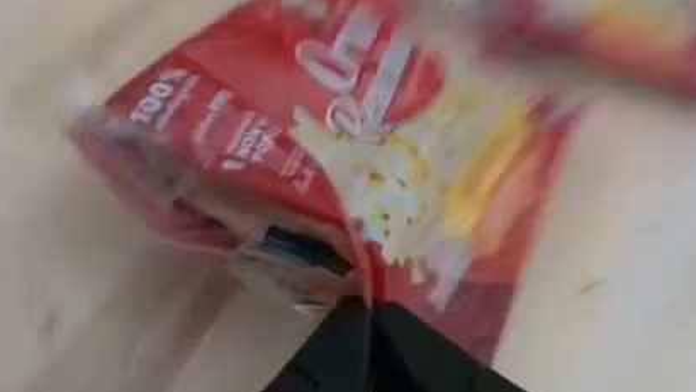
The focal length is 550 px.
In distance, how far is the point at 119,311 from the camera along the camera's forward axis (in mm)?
120

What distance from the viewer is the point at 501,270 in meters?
0.137

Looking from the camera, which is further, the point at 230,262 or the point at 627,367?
the point at 627,367

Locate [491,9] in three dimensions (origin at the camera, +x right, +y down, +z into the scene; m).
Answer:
(0.053, -0.069, 0.212)

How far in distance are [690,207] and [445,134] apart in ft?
0.480

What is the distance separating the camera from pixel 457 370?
0.240 ft

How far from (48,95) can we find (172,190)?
0.167 ft

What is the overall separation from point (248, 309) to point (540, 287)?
0.097 m

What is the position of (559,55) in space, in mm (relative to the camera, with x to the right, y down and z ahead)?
(86, -58, 235)

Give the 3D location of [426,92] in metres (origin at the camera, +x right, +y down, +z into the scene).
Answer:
(0.020, -0.027, 0.146)

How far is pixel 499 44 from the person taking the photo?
22.0 centimetres

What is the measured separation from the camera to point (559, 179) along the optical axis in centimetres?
20.4

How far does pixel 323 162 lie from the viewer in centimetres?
11.3

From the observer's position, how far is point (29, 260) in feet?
0.380

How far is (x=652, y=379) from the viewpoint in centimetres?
18.5

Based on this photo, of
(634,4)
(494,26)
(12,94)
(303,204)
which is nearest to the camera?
(303,204)

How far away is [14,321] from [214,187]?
52 mm

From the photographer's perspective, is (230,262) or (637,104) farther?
(637,104)

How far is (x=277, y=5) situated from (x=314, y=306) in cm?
7.1

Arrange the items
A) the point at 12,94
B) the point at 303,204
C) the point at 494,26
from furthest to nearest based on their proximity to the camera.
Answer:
the point at 494,26 → the point at 12,94 → the point at 303,204

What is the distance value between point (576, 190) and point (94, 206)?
163 mm

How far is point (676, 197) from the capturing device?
9.10 inches

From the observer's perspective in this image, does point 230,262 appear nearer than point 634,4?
Yes
